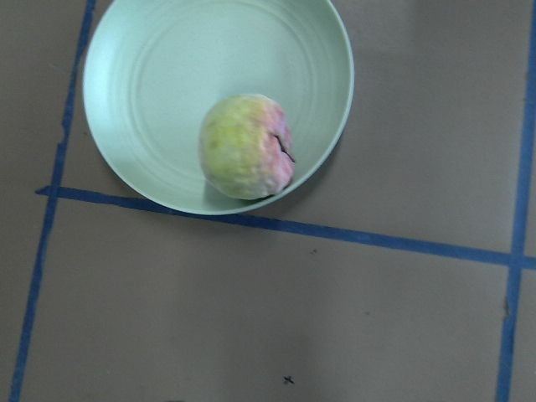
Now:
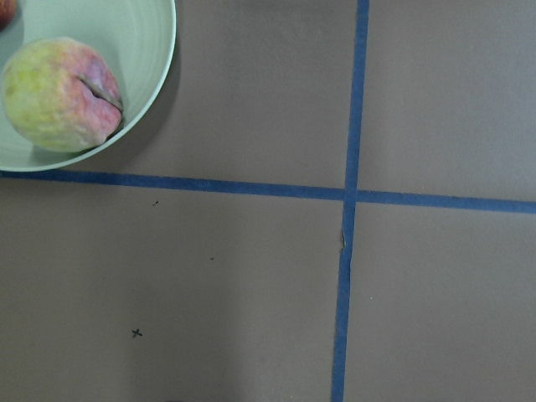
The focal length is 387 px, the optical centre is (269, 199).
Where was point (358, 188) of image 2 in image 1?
[525, 254]
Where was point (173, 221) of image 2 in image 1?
[330, 271]
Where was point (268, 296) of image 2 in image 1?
[423, 358]
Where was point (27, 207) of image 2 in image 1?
[191, 245]
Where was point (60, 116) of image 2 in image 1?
[256, 170]
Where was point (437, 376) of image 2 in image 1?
out of view
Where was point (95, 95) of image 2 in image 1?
[282, 150]
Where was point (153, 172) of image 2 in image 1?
[313, 221]
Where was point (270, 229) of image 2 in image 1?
[429, 289]
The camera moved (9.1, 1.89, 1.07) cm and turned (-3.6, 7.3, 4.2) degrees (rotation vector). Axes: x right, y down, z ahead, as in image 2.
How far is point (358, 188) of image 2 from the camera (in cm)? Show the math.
In image 1: (525, 254)
Lens distortion: small
Corrected for the turn = (525, 254) rotated by (3.6, -7.3, -4.2) degrees = (460, 211)
Parallax in x = 460 - 358 = 102 px
Pixels from centre = 460 - 269 = 191 px
Depth = (focal length * move right - pixels from centre * move ahead) / parallax = (387 * 9.1 - 191 * 1.07) / 102 = (3521.7 - 204.37) / 102 = 3317.33 / 102 = 32.5 cm
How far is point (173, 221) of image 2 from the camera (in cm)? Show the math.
In image 1: (330, 271)
Lens distortion: small
Corrected for the turn = (330, 271) rotated by (3.6, -7.3, -4.2) degrees = (284, 243)
Parallax in x = 284 - 173 = 111 px
Pixels from centre = 284 - 269 = 15 px
Depth = (focal length * move right - pixels from centre * move ahead) / parallax = (387 * 9.1 - 15 * 1.07) / 111 = (3521.7 - 16.05) / 111 = 3505.65 / 111 = 31.6 cm
